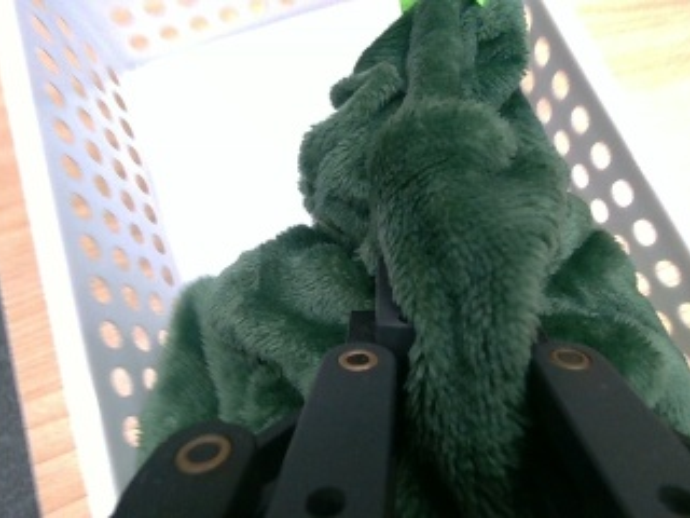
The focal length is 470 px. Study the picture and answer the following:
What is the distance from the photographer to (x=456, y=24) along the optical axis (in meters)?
0.13

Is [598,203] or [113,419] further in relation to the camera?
[598,203]

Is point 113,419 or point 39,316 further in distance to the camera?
point 39,316

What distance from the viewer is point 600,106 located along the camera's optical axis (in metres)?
0.14

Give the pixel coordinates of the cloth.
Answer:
[447, 195]

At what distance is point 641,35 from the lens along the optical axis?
223mm

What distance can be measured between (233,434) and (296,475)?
0.59 inches

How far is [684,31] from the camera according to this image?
0.729 feet

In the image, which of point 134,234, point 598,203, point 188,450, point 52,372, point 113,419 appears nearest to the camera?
point 188,450

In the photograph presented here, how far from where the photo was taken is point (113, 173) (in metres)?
0.18

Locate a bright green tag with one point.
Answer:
(481, 3)

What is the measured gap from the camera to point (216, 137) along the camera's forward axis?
22.4cm

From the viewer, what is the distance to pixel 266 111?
22.5cm

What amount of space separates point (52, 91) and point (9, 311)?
4.06 inches

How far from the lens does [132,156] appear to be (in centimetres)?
20.7

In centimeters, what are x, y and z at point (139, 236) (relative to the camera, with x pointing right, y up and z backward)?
(-7.7, 0.9, -18.4)

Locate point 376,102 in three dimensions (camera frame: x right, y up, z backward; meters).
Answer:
(0.008, 0.039, -0.116)

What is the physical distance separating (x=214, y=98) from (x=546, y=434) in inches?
8.38

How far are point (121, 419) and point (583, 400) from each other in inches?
4.48
